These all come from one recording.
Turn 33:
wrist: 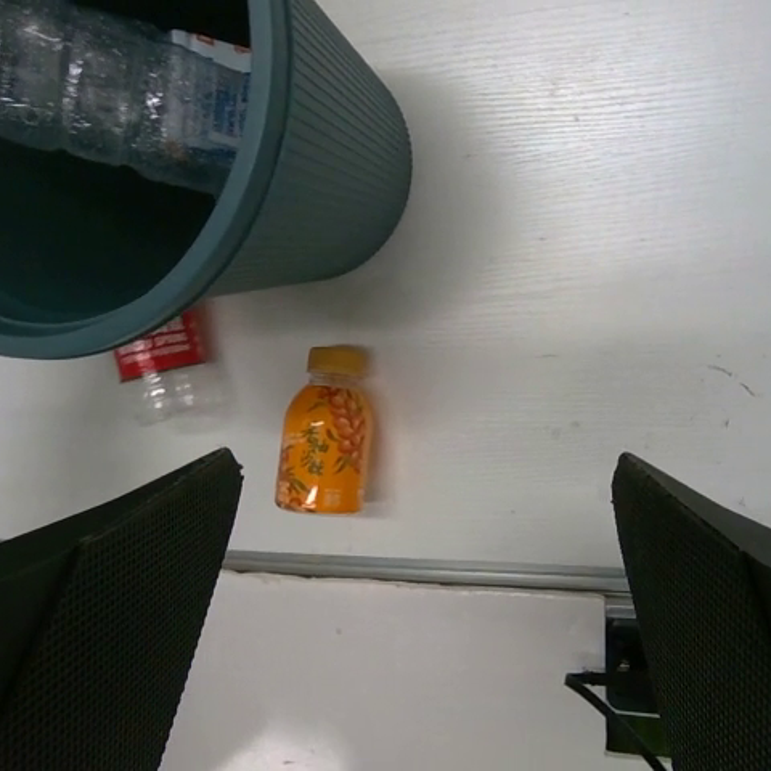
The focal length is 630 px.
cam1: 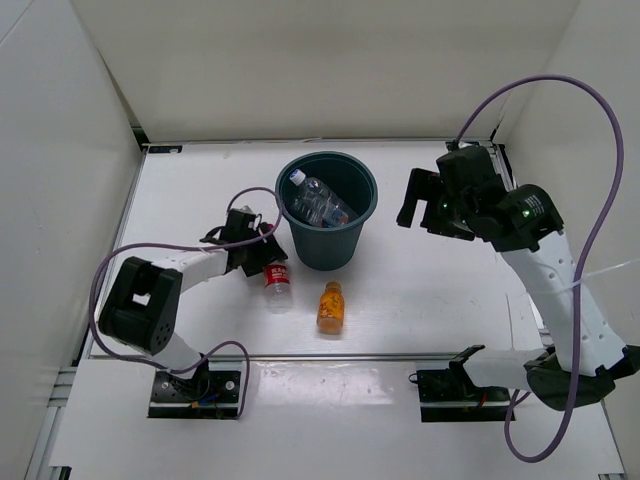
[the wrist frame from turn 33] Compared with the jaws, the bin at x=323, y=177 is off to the left.
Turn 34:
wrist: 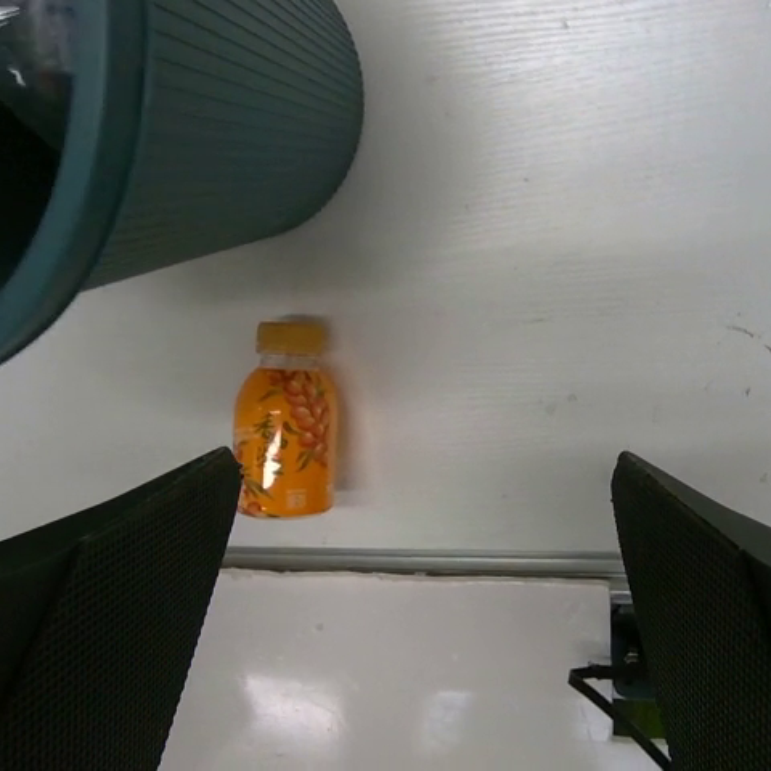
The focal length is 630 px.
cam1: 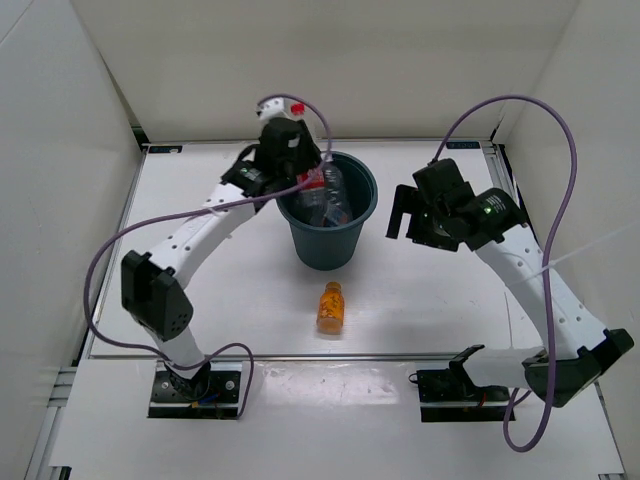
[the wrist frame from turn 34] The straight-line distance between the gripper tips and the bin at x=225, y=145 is 14 cm.
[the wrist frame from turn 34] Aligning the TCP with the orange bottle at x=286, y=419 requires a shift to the left.
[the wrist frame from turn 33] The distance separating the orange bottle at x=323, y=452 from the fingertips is 30 cm.
